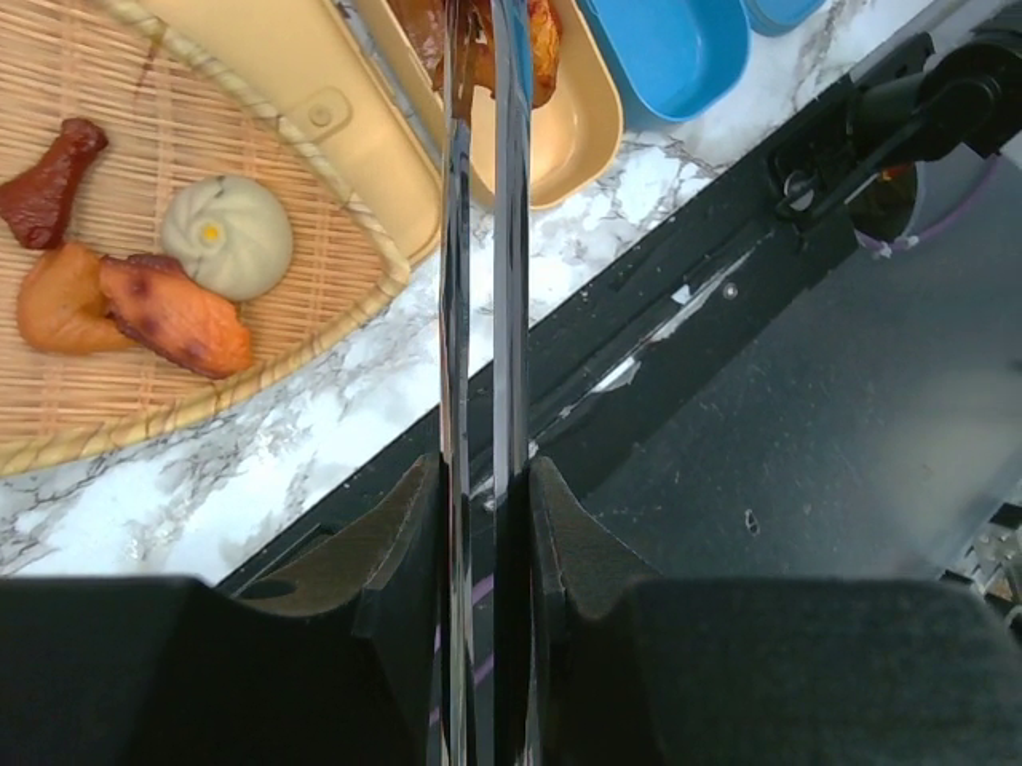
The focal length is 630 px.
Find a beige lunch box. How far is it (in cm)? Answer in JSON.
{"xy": [582, 128], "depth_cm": 39.4}
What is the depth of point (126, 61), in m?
0.28
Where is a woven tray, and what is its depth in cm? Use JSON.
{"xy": [96, 80], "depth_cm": 27.9}
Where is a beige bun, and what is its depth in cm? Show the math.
Pixel: (232, 236)
Endpoints: (198, 282), (262, 185)
Apparent span = √((262 − 198)² + (282 − 185)²) = 116 px
Physical span ≈ 5.5 cm
Distance from the camera = focal length × physical span ÷ apparent span = 630 × 5.5 ÷ 116 = 29.9 cm
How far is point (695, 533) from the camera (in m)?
0.50
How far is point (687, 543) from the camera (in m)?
0.50
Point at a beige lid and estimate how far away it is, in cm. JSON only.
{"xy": [304, 96], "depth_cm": 32.6}
